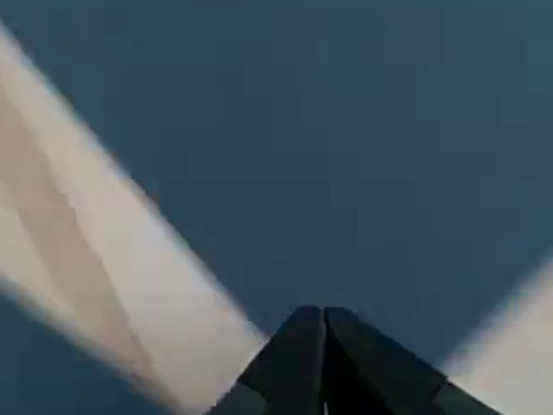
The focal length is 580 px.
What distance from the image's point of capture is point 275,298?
0.451ft

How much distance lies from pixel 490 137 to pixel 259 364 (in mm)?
104

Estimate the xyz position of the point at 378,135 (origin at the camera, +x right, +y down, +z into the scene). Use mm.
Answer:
(27, -19, 152)

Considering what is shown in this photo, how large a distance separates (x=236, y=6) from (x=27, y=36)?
2.18 inches

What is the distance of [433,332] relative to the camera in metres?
0.14

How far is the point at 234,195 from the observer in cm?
14.4

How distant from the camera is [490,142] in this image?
0.15 m

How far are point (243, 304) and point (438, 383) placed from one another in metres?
0.07

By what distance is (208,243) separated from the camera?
140 mm

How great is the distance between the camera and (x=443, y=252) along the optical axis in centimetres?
14.5

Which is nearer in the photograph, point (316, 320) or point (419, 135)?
point (316, 320)

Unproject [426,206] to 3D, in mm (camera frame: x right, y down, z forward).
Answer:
(38, 0, 148)

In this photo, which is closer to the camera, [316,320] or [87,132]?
[316,320]

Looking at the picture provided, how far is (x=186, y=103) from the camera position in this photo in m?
0.15

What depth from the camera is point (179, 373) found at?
13.1 cm

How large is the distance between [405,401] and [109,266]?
0.09 m

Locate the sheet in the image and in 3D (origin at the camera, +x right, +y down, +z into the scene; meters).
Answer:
[380, 101], at (0.028, -0.028, 0.155)
